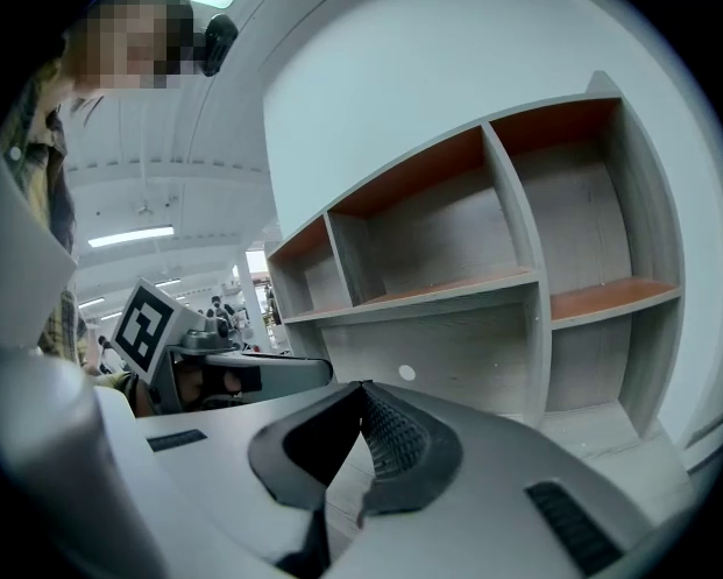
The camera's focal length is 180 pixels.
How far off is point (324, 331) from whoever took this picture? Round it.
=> Approx. 0.62m
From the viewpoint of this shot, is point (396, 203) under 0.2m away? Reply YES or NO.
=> NO
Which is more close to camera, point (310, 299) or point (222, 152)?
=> Point (310, 299)
